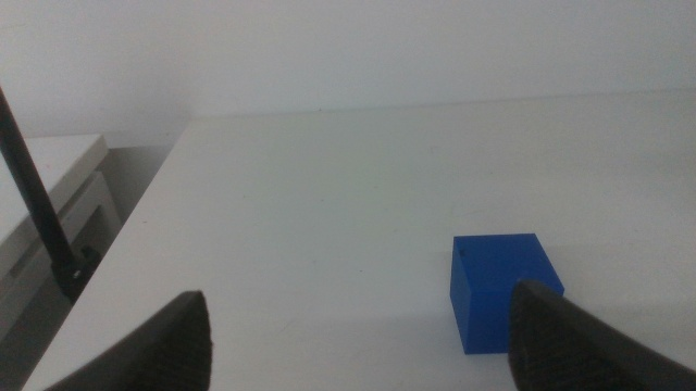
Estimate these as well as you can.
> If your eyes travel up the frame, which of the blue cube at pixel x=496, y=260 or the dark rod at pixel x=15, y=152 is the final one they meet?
The dark rod
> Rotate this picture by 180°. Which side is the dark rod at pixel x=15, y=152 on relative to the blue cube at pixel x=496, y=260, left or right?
Right
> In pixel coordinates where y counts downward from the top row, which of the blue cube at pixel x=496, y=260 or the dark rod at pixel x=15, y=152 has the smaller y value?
The dark rod
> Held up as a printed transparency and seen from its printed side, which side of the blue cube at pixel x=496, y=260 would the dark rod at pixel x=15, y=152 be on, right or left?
Left
